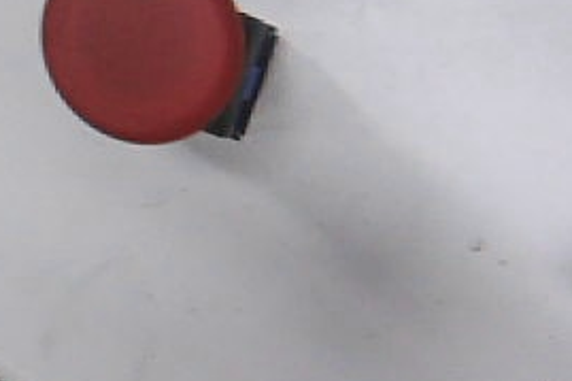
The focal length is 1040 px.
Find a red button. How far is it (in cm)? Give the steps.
Pixel: (145, 41)
Edges: (43, 40), (243, 40)
Apparent span = 243 - 43 = 200 px
Physical span ≈ 3.7 cm
Depth = focal length · physical span / apparent span = 1040 · 3.7 / 200 = 19.2 cm
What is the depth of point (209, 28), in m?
0.20
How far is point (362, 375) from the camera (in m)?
0.29
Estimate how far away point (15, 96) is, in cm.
27.2
